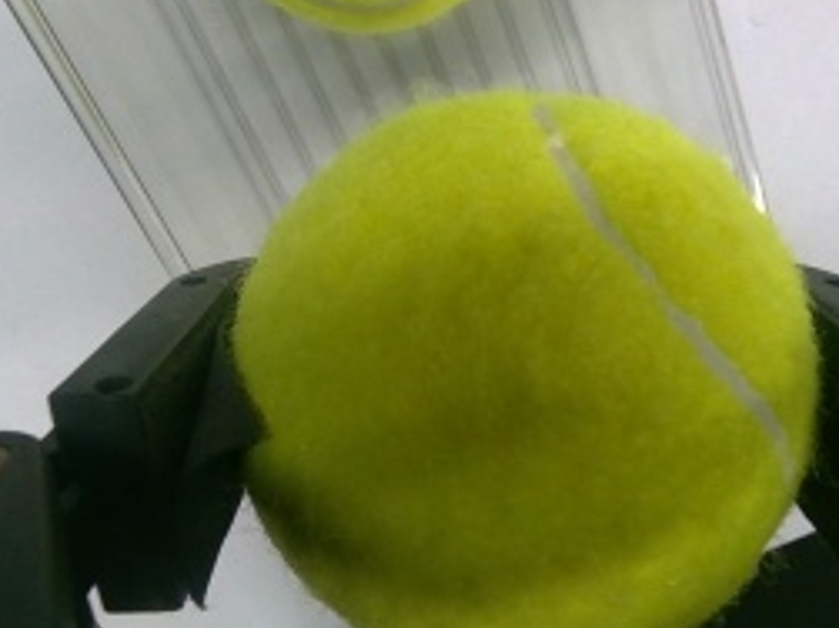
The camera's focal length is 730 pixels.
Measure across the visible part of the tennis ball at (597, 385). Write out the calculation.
True size ~ 5.9 cm
Edges: (249, 385), (813, 385)
Size in pixels = 813 - 249 = 564 px
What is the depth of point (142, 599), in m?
0.077
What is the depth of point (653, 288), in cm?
6.4
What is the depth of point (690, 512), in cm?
6.7
